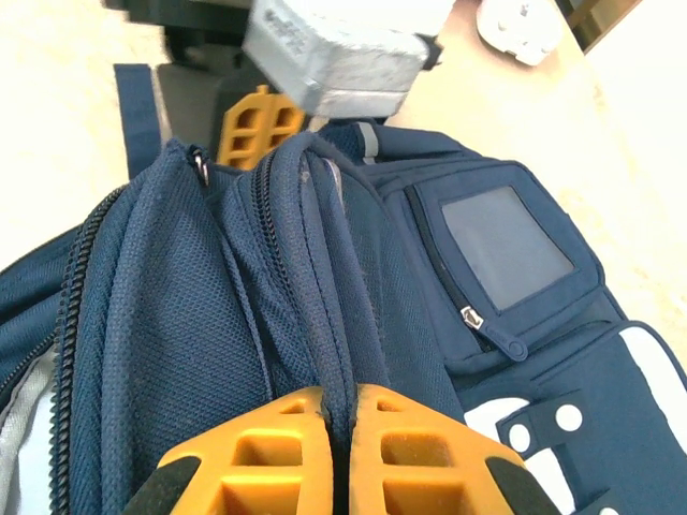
distance camera the spot at pixel 144,221
(in metres) Answer in JSON.
Answer: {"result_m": 0.097}
How big is the depth gap between the spot at pixel 618,297 and the spot at pixel 302,229 in metres? Answer in JSON.
Answer: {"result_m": 0.300}
How far from the camera would you say the spot at pixel 96,77 is in metres? Answer in JSON.
Answer: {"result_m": 0.307}
Give me the depth of the spot at pixel 264,255. (in metres) Answer in JSON.
Answer: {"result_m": 0.101}
The spot at pixel 395,395: more than 0.2 metres from the lens or not? Answer in JSON.
Answer: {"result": false}
Give the depth of the spot at pixel 279,380 relative to the camera. (in metres) Answer in JSON.
Answer: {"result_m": 0.098}
How far is the spot at pixel 395,395 to the spot at pixel 144,221 in metres? Answer in JSON.
Answer: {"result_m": 0.069}
